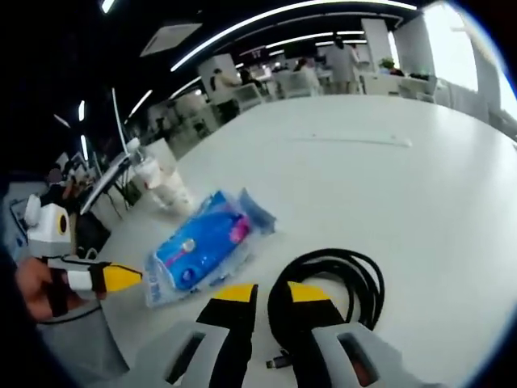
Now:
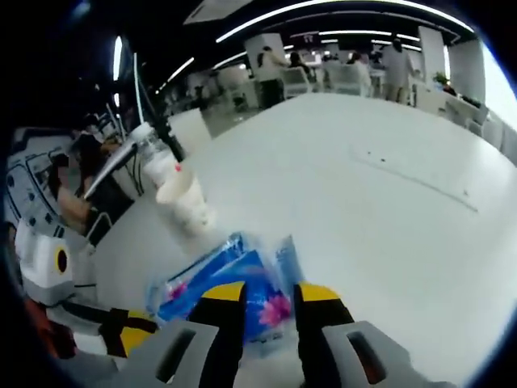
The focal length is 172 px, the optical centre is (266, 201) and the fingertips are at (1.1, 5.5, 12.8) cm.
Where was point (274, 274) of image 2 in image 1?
[237, 204]
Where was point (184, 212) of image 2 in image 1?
[170, 193]
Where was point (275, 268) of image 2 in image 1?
[238, 202]
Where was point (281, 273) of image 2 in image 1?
[242, 205]
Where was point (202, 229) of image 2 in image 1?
[184, 207]
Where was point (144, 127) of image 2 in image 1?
[133, 141]
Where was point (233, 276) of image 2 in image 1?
[208, 214]
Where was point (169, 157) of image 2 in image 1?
[155, 161]
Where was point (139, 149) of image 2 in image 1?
[131, 160]
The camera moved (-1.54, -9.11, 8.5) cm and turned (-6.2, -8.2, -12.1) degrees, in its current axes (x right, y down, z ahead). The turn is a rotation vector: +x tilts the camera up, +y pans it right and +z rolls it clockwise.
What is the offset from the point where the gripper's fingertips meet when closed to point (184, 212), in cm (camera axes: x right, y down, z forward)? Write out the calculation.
Match in image 1: (170, 193)
Lens distortion: too large to triangulate
Estimated depth ≈ 20.2 cm
Right of the camera ≈ -10.5 cm
Down from the camera ≈ 1.5 cm
From the fingertips = (right, down, depth) - fingertips = (-10.5, 1.5, 20.2) - (1.1, 5.5, 12.8) = (-11.6, -4.0, 7.4) cm
Would closing now pinch that exact spot? no
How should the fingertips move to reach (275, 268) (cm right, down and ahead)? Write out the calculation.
Match in image 1: (238, 202)
Lens distortion: small
With the camera's turn undone = (238, 202) rotated by (6.2, 8.2, 12.1) degrees = (265, 180)
Shift in y = 180 - 268 = -88 px
Pixels from centre = 180 - 201 = -21 px
Depth = (focal length × move down - pixels from centre × move ahead) / shift = (172 × (-9.11) - (-21) × 8.5) / (-88) = (-1566.92 - (-178.5)) / (-88) = -1388.42 / (-88) = 15.8 cm
Right of the camera ≈ 0.9 cm
Down from the camera ≈ 6.6 cm
From the fingertips = (right, down, depth) - fingertips = (0.9, 6.6, 15.8) - (1.1, 5.5, 12.8) = (-0.2, 1.1, 3.0) cm
Would closing now pinch that exact spot? no
